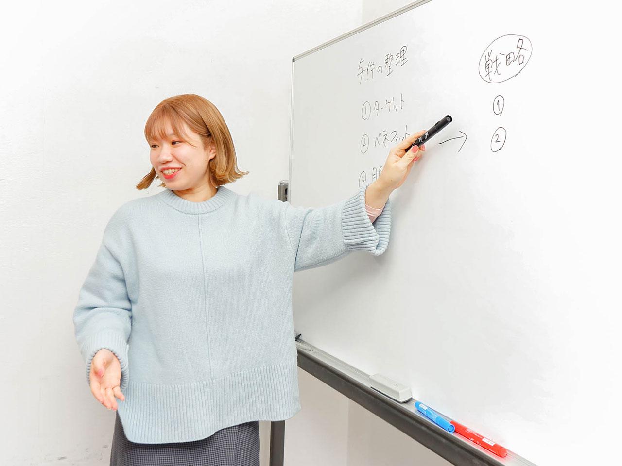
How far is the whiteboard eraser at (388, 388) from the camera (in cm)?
97.6
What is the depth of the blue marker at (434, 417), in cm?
87.4
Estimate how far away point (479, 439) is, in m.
0.793
